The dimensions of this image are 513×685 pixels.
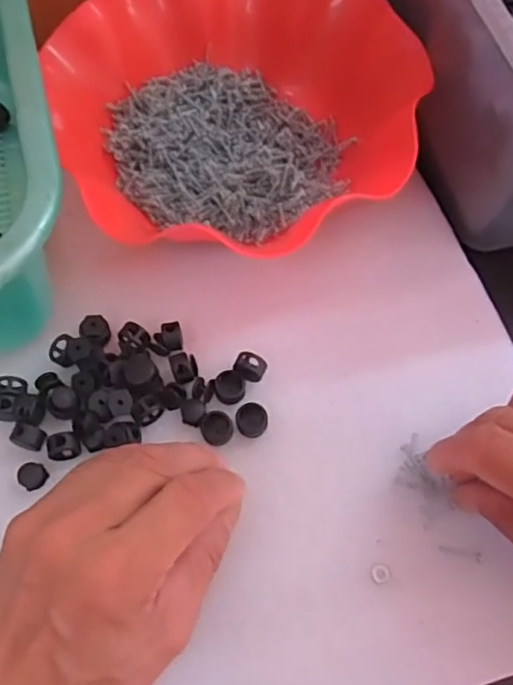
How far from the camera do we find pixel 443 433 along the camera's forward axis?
0.310 meters

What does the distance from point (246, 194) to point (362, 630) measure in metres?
0.250

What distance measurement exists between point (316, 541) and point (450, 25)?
10.68 inches

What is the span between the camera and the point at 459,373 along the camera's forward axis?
32.9 centimetres

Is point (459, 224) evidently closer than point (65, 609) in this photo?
No

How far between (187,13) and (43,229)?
0.770ft

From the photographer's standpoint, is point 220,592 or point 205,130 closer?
point 220,592

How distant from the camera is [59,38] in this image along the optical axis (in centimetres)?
37.2

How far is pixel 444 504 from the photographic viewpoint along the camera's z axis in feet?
0.962

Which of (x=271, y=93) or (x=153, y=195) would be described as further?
(x=271, y=93)

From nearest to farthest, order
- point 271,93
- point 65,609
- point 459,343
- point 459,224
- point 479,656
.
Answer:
point 65,609 → point 479,656 → point 459,343 → point 459,224 → point 271,93

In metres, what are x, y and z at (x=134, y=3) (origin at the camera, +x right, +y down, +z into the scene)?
(-0.079, -0.219, 0.387)

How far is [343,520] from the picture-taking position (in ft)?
0.950

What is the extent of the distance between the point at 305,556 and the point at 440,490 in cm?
7.6

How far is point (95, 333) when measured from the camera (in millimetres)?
328

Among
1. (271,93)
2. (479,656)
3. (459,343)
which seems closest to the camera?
(479,656)

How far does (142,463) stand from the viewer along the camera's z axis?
9.10 inches

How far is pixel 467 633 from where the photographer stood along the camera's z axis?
0.875 feet

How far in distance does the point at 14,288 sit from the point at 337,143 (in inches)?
8.67

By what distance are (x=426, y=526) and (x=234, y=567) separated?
0.319 ft

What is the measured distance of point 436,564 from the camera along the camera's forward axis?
28.2 cm

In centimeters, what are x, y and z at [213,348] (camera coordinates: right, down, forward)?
(-2.5, 0.4, 33.6)

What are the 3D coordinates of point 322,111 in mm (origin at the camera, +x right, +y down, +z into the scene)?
(45, -156, 406)
